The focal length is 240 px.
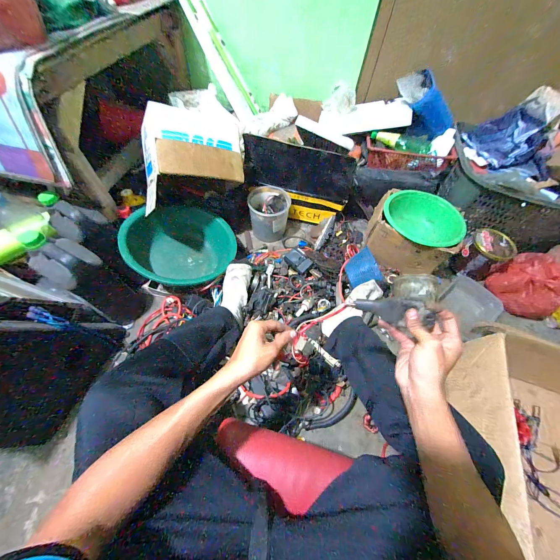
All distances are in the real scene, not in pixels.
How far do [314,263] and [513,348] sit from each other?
71.8cm

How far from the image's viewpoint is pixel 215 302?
79.2cm

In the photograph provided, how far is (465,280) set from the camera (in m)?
0.931

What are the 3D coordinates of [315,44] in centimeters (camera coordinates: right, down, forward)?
(12.4, -83.1, 83.7)

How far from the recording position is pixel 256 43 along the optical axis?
0.869 m

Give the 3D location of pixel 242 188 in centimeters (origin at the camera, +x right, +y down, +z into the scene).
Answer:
(-15.0, -36.4, 94.8)

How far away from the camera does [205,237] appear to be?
93.3cm

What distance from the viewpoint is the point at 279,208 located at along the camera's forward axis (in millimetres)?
949

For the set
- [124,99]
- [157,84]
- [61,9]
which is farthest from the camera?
[157,84]

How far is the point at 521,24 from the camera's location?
30.24 inches

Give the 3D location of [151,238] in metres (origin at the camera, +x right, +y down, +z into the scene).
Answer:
(-0.444, -0.144, 0.820)

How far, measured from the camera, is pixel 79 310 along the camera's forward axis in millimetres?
678

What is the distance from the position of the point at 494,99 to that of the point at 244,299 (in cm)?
121.6

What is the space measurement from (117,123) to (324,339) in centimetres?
93.1

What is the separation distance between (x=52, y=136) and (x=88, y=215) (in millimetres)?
189

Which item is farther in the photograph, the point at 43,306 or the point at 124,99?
the point at 124,99

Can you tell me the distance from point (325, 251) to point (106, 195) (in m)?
0.783

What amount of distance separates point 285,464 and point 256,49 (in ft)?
4.236

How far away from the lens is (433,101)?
32.92 inches

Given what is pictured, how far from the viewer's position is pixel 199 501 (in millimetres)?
341

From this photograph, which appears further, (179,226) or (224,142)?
(179,226)

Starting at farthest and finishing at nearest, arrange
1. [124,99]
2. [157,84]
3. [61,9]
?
[157,84], [124,99], [61,9]
